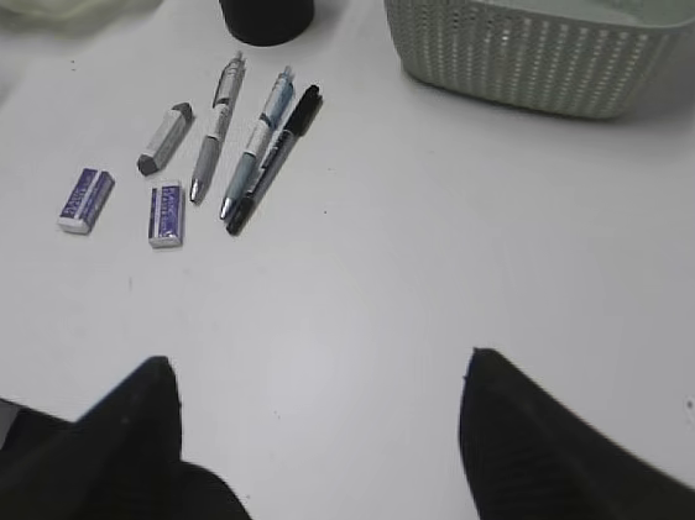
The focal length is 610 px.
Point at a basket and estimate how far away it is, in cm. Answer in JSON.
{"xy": [578, 58], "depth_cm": 37.7}
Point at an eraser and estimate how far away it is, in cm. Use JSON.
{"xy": [94, 185], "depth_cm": 43.5}
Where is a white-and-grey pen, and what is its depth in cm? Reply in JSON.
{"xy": [231, 79], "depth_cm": 47.7}
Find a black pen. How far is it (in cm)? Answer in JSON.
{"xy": [299, 120], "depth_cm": 45.0}
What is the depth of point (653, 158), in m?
0.41
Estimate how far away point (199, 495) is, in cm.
33.2
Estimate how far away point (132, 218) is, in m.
0.43
